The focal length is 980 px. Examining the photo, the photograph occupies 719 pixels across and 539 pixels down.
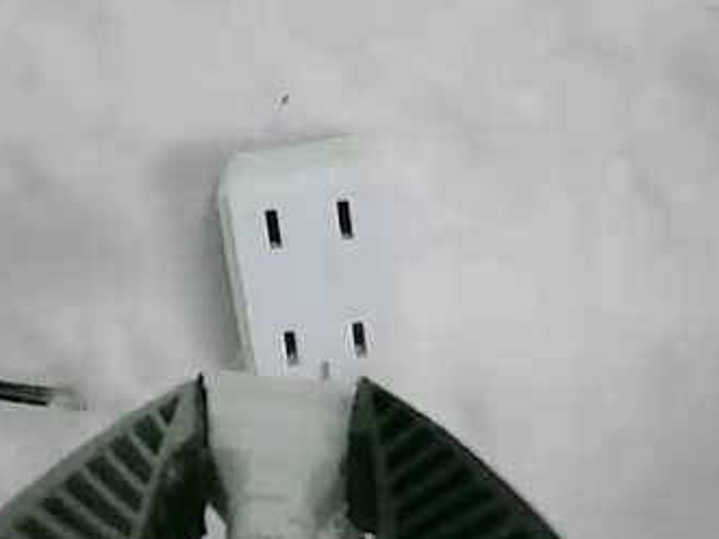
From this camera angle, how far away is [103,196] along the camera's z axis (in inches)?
7.25

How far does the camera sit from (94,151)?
7.14 inches

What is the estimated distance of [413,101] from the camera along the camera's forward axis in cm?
18.0

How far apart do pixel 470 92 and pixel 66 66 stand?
74mm

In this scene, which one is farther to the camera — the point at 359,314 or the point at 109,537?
the point at 359,314

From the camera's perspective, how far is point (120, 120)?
0.179 m

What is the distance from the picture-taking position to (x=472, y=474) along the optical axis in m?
0.112

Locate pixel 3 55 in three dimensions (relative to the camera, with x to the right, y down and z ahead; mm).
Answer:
(-65, -39, 175)

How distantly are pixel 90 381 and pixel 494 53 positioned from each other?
0.102m

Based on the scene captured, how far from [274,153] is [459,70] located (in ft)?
0.120

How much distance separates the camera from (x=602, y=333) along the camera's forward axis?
7.73 inches

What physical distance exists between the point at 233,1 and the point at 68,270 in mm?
62

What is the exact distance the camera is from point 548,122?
0.182 meters

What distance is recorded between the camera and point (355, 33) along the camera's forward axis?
6.90 inches

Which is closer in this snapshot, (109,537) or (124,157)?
(109,537)

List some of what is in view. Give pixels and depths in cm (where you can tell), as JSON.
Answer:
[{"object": "white two-prong plug", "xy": [272, 477]}, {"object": "white outlet block", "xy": [307, 270], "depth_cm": 17.6}]

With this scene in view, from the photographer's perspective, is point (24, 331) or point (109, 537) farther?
point (24, 331)

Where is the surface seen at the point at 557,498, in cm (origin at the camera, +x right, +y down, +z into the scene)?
(4.1, 4.8, 20.9)
